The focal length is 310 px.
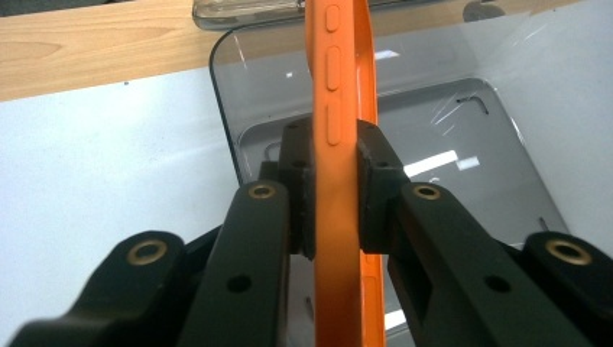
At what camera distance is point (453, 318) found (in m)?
0.05

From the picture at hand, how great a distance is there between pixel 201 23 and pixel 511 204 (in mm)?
245

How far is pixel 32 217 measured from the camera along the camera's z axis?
0.20m

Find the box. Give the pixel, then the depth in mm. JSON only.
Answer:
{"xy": [463, 136], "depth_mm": 252}

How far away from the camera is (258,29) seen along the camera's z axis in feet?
0.50

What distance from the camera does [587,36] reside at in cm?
30.5

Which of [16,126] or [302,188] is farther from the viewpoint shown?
[16,126]

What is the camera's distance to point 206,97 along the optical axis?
24.1 centimetres

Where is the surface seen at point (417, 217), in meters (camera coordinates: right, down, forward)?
(0.025, 0.010, 0.070)

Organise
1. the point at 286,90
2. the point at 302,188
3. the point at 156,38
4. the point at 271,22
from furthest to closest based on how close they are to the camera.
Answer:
the point at 156,38
the point at 286,90
the point at 271,22
the point at 302,188

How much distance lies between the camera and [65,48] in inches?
10.32

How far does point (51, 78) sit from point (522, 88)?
0.40 metres

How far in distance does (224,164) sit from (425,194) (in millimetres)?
170

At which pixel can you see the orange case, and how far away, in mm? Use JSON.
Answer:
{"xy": [340, 130], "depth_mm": 95}

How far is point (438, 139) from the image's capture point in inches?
9.78

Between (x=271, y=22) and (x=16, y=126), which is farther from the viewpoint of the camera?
(x=16, y=126)

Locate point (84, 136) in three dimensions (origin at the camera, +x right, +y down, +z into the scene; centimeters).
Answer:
(-15.7, -2.6, 22.0)

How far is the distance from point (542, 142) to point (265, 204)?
27.9cm

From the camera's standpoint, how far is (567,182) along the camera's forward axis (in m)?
0.25
